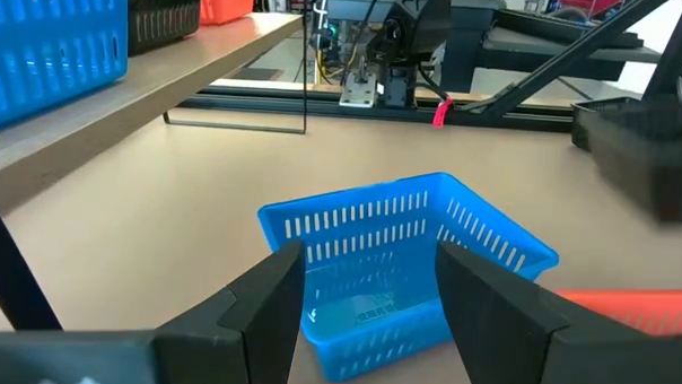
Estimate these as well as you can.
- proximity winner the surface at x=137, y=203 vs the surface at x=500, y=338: The surface at x=500, y=338
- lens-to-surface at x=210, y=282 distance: 26.2 cm
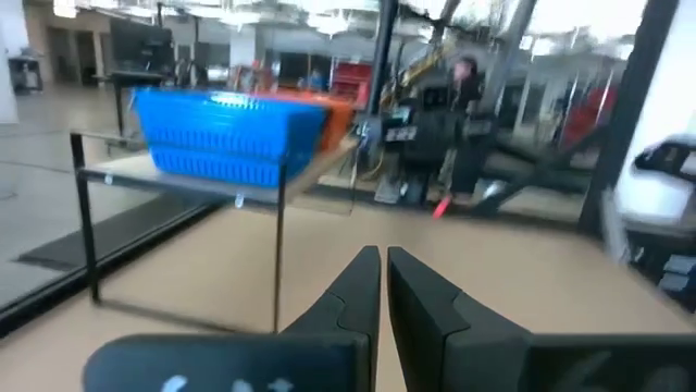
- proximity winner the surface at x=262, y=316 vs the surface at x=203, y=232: The surface at x=262, y=316
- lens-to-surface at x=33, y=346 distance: 26.6 cm
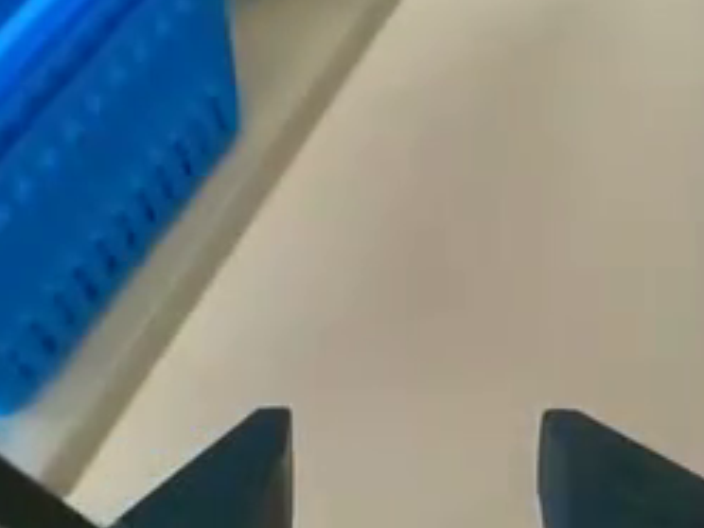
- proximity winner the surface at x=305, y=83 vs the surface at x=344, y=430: The surface at x=305, y=83
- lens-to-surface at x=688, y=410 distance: 31.0 cm
